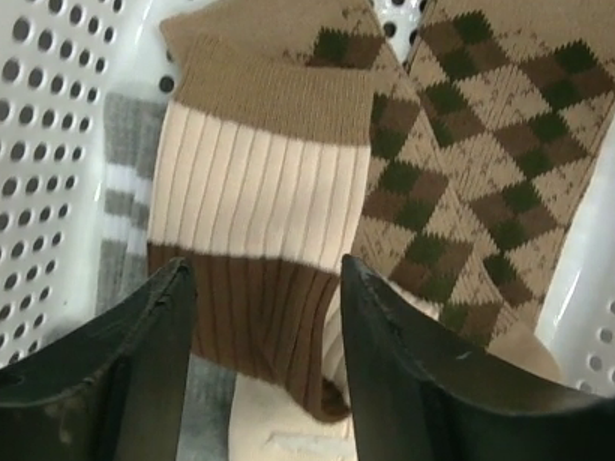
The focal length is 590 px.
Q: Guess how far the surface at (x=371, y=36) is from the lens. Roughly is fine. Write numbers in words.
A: Twenty-one centimetres.
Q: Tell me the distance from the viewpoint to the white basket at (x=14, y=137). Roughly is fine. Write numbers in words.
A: Seventeen centimetres.
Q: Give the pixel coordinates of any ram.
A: Ram not found.
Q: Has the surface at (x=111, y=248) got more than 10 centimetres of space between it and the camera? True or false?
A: True.
